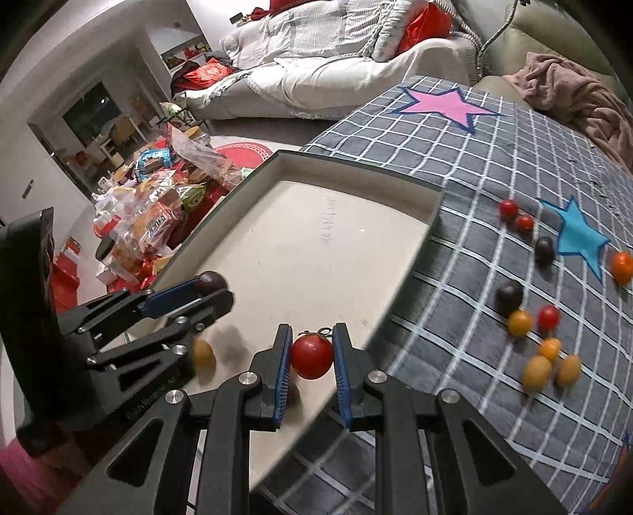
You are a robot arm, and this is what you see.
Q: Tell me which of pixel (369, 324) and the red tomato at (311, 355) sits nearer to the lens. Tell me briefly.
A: I'd say the red tomato at (311, 355).
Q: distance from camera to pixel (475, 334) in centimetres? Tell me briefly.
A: Somewhere near 14.9 cm.
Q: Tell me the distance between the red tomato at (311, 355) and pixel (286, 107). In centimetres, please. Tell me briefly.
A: My estimate is 153.3 cm.
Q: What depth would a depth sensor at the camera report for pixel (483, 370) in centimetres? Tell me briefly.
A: The camera is 13.3 cm from pixel (483, 370).
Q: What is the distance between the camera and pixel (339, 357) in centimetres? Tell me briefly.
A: Approximately 9.2 cm.
